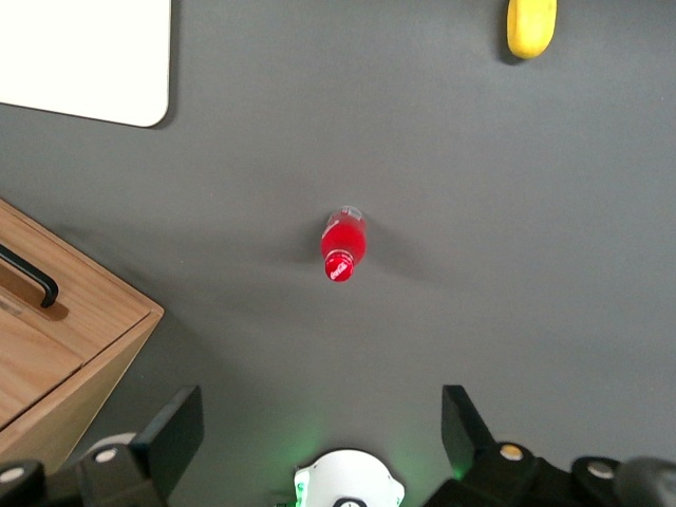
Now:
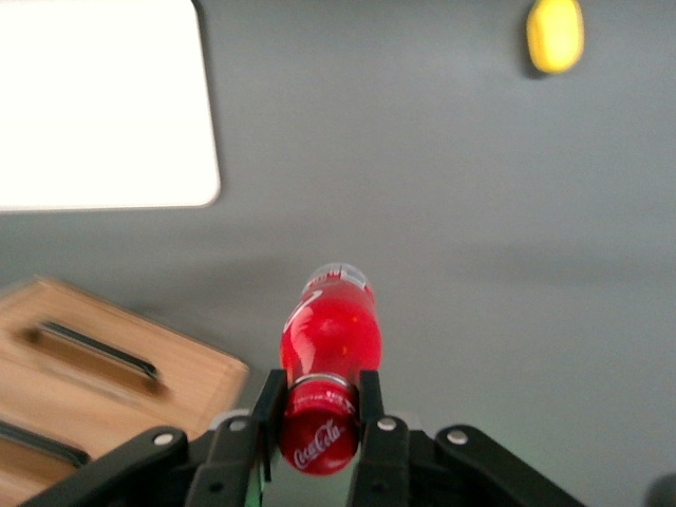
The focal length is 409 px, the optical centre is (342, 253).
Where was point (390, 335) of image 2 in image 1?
[320, 307]
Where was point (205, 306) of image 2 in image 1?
[132, 239]
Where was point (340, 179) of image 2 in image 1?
[295, 128]
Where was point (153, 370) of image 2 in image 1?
[54, 287]
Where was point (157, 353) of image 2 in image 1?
[67, 274]
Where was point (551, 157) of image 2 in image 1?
[512, 150]
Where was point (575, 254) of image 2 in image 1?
[521, 256]
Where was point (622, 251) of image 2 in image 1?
[569, 263]
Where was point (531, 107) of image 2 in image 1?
[500, 93]
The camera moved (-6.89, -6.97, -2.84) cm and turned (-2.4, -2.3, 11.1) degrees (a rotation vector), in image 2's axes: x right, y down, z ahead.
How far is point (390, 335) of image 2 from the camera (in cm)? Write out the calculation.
In image 1: (320, 307)
Lens distortion: small
With the camera's turn undone = (320, 307) rotated by (2.4, 2.3, -11.1) degrees = (345, 291)
Shift in x = 345 − 390 = -45 px
Pixels from centre = 345 − 342 = 3 px
Depth = (focal length × move right − pixels from centre × move ahead) / shift = (409 × (-6.89) − 3 × (-2.84)) / (-45) = (-2818.01 − (-8.52)) / (-45) = -2809.49 / (-45) = 62.4 cm
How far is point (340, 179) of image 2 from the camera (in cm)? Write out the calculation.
In image 1: (295, 128)
Lens distortion: small
With the camera's turn undone = (295, 128) rotated by (2.4, 2.3, -11.1) degrees = (286, 120)
Shift in y = 120 − 179 = -59 px
Pixels from centre = 120 − 253 = -133 px
Depth = (focal length × move down − pixels from centre × move ahead) / shift = (409 × (-6.97) − (-133) × (-2.84)) / (-59) = (-2850.73 − 377.72) / (-59) = -3228.45 / (-59) = 54.7 cm
